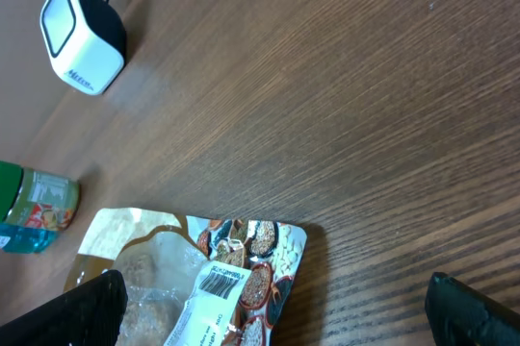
Taking leftward in the camera view as positive, is the sideways position of the small bottle near column 27, row 197 minus that of the gripper negative or positive? Positive.
Cutting away the image from the bottom up, is the small bottle near column 27, row 197 gone before the white scanner? Yes.
After mirroring the image top-to-bottom, which would appear higher, the white scanner or the small bottle near column 27, row 197? The small bottle.
If the white scanner slid straight away from the gripper, which way would it move across this image, right or left? Left.
Would the right arm have the shorter reach to the white scanner, if arms stood at the photo's left and right edges? No.
